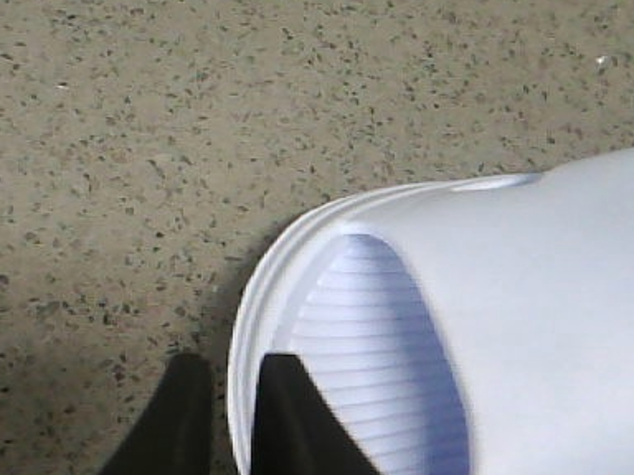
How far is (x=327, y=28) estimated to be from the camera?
0.877 ft

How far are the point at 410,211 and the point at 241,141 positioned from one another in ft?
0.19

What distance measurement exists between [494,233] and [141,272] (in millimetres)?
92

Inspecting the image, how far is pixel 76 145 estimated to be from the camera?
224mm

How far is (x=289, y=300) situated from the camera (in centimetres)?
19.8

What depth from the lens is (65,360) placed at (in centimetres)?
20.3

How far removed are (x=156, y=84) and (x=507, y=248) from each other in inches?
4.39

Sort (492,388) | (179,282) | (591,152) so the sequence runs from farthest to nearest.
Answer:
(591,152), (179,282), (492,388)

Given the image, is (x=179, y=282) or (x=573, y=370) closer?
(x=573, y=370)

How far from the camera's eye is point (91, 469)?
7.75 inches

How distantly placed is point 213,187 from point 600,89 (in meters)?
0.15

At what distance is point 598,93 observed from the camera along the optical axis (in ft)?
0.97

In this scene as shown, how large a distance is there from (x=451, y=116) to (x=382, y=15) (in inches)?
1.66

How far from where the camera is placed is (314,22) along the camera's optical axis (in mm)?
267

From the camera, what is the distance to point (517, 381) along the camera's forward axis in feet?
0.63

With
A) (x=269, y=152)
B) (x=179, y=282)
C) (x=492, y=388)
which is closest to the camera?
(x=492, y=388)

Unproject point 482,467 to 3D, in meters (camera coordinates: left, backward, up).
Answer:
(-0.035, -0.185, -0.049)

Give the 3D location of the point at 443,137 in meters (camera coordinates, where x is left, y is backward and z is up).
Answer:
(-0.041, -0.267, 0.032)

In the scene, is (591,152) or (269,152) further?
(591,152)

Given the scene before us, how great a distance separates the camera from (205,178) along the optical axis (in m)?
0.23

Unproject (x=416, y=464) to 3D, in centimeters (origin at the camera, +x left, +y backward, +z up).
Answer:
(-2.3, -20.2, -5.4)

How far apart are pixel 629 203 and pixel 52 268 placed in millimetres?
148

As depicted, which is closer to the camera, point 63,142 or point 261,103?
point 63,142
